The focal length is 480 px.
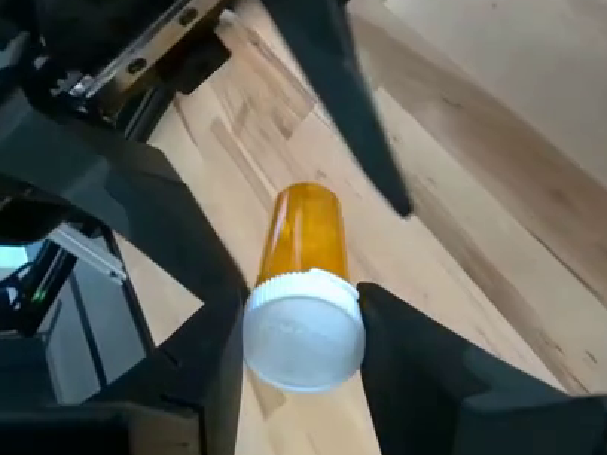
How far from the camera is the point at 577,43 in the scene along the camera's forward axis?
28.6cm

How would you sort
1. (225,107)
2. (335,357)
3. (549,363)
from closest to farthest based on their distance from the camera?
1. (335,357)
2. (549,363)
3. (225,107)

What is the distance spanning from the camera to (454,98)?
1.080ft

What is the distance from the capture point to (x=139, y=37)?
129 mm

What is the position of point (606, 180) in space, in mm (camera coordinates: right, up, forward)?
(161, 25, 271)

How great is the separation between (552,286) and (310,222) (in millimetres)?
212

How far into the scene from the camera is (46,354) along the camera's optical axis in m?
2.52

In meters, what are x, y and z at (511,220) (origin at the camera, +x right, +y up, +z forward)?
(0.123, 0.004, 0.300)

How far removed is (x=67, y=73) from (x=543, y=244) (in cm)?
26.2

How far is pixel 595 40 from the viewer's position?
28.0 centimetres

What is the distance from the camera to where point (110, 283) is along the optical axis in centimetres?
59.1

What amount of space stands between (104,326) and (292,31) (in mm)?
2293

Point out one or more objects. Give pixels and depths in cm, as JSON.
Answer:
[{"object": "orange bottle", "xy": [302, 234], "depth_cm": 11.8}]

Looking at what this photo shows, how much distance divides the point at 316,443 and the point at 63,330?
8.126 feet

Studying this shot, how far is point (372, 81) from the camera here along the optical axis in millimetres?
372

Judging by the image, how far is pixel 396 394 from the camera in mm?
81

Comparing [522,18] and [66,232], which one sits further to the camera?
[66,232]

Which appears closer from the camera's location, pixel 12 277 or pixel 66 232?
pixel 66 232
